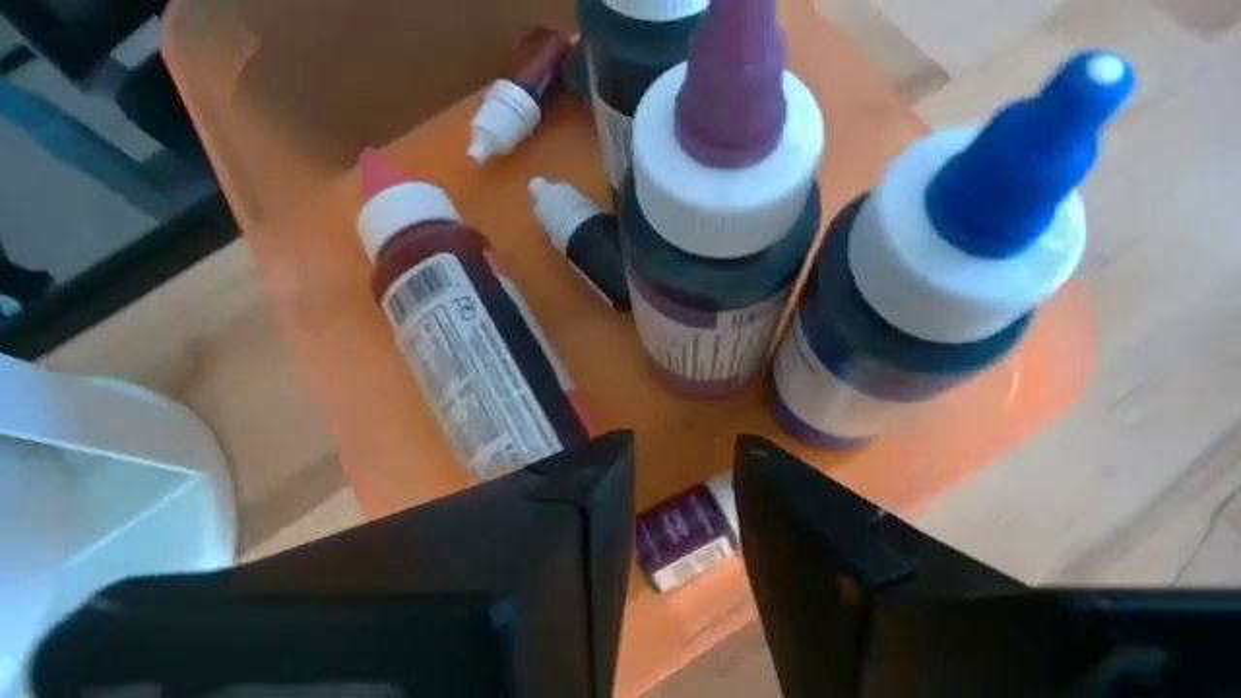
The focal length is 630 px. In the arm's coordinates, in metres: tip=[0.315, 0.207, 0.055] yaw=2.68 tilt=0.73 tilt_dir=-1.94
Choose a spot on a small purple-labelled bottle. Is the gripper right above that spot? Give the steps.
Small purple-labelled bottle: pixel (683, 528)
Spot straight below the gripper: (693, 493)
Gap right in the image ≈ -0.003 m
Gap up in the image ≈ -0.008 m
Image right, in the arm's axes = (cos(yaw), sin(yaw)) = (cos(2.68), sin(2.68)) = (-0.895, 0.445)
Image up, in the arm's axes = (-sin(yaw), cos(yaw)) = (-0.445, -0.895)
Move = gap right * image right + gap up * image up = -0.003 * (-0.895, 0.445) + (-0.008) * (-0.445, -0.895) = (0.006, 0.006) m
New position = tip + move = (0.315, 0.207) + (0.006, 0.006) = (0.321, 0.213) m
Distance to move = sqrt(0.006^2 + 0.006^2) = 0.008 m
Lined up (within 0.02 m)? 0.008 < 0.02, so yes
